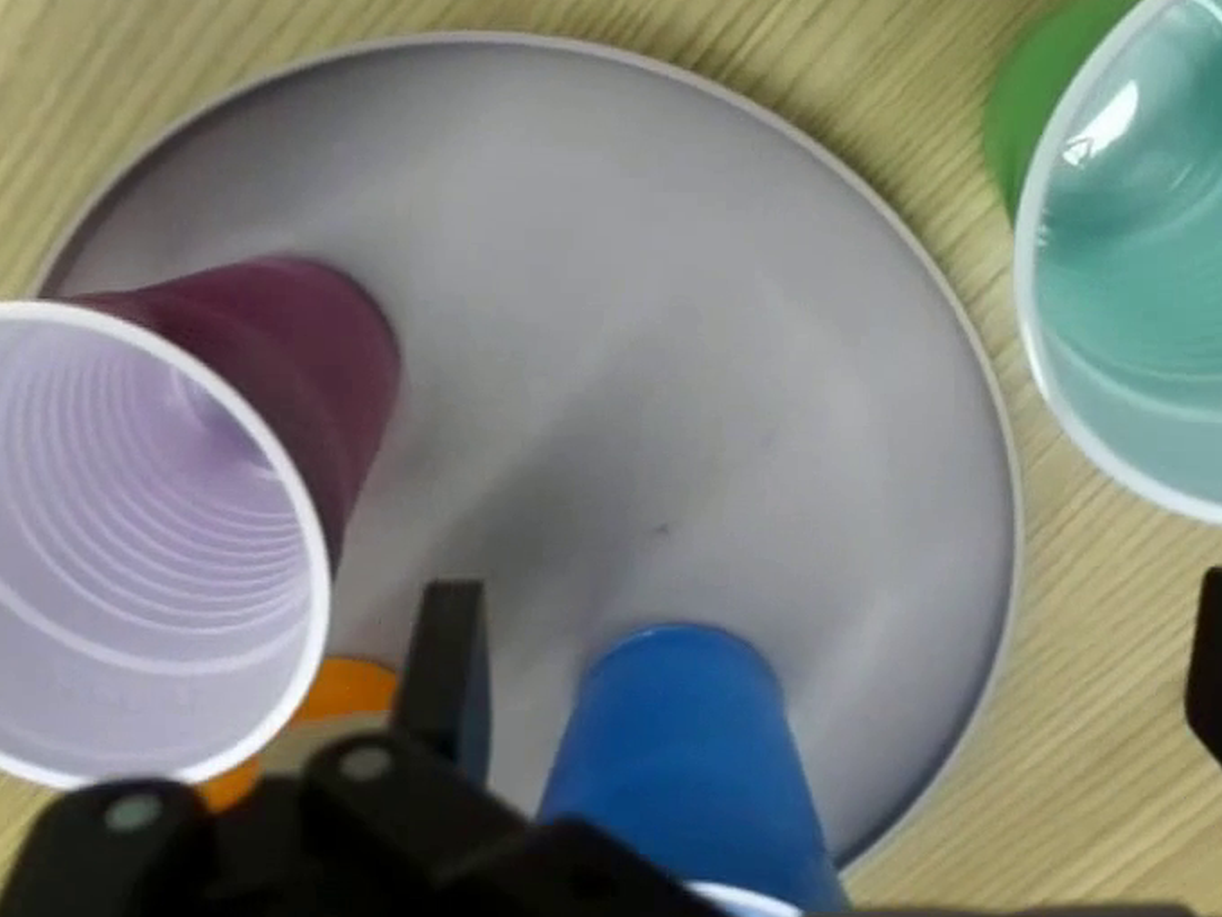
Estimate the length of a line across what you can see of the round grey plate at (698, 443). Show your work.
Physical size: about 25.1 cm
Opposite edges: (313, 62), (912, 803)
Size in the image = sqrt((912 - 313)^2 + (803 - 62)^2) = 953 px
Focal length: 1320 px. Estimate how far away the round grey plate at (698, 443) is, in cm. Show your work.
Distance = focal length * physical size / size in the image = 1320 * 25.1 / 953 = 34.8 cm
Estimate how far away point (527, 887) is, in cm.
9.2
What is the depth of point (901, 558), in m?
0.344
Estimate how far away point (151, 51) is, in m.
0.312
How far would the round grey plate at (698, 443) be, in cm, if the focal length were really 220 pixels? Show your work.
Distance = focal length * physical size / size in the image = 220 * 25.1 / 953 = 5.8 cm
